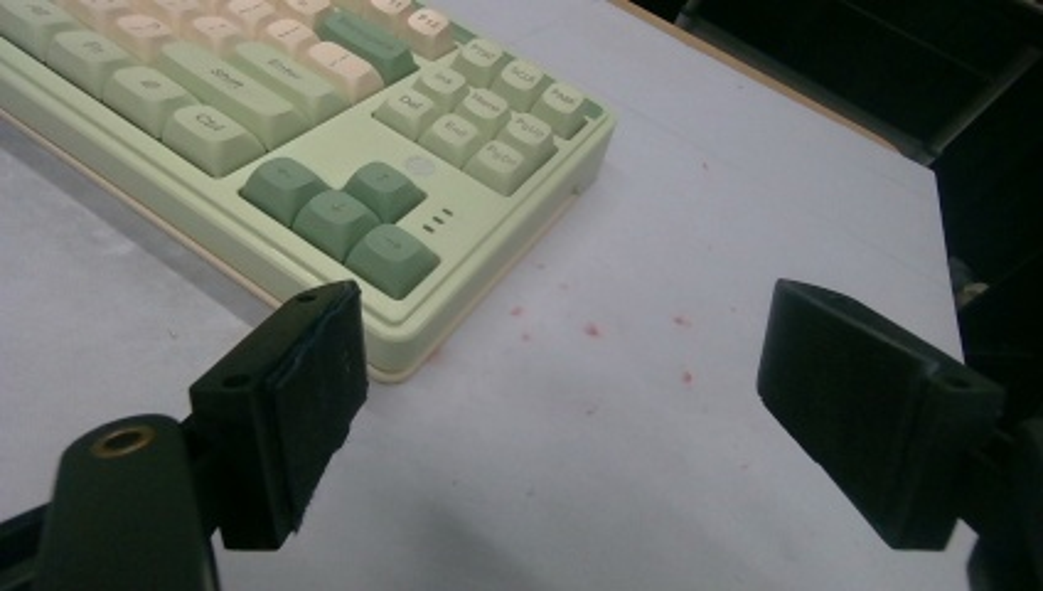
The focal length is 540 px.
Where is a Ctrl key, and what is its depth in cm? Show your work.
Position in the image: (205, 136)
Edges: (197, 163), (228, 119)
Apparent size = √((228 − 197)² + (163 − 119)²) = 54 px
Actual size ≈ 1.6 cm
Depth = focal length × actual size / apparent size = 540 × 1.6 / 54 = 16.0 cm
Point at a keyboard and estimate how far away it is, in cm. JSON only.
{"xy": [330, 136], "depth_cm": 17.3}
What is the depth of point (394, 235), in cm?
14.6
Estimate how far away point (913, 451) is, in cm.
7.0
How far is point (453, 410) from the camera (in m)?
0.150
